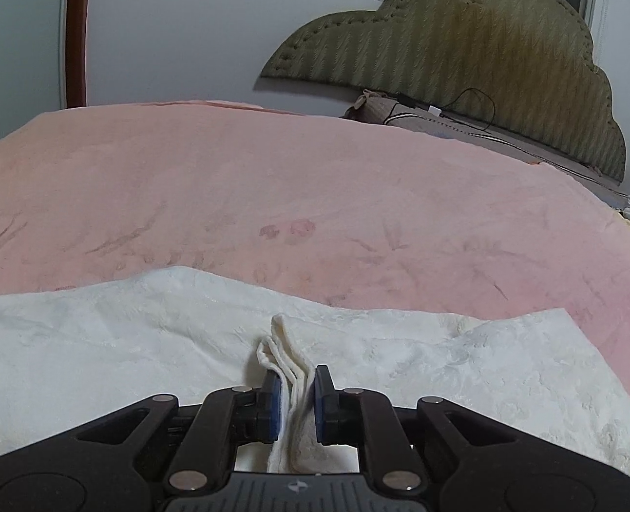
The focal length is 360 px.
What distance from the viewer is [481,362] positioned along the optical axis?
18.1 cm

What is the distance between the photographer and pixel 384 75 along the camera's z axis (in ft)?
4.20

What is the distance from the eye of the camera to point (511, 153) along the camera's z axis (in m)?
1.15

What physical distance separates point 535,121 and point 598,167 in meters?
0.56

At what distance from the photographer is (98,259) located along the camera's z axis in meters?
0.23

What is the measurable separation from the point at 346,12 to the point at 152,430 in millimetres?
1450

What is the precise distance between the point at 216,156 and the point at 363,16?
3.722ft

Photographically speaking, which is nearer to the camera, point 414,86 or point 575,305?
point 575,305

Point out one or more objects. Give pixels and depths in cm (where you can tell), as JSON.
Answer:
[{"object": "dark cable", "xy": [471, 104]}, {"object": "pink bedspread", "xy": [301, 182], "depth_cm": 39.0}, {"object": "olive scalloped headboard", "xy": [471, 60], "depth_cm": 124.5}]

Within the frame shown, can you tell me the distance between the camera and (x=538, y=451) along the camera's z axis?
0.06 meters

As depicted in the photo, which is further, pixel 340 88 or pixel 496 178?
pixel 340 88

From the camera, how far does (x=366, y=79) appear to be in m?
1.28

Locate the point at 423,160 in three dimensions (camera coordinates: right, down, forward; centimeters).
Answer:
(16.3, -14.5, 51.9)

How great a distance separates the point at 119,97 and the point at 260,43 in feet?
1.99

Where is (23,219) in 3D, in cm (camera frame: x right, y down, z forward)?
(-24.5, -3.8, 23.5)

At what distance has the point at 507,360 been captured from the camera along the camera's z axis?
185 mm

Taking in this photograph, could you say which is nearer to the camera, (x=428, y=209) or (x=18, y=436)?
(x=18, y=436)

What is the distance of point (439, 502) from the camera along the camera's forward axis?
0.05 meters
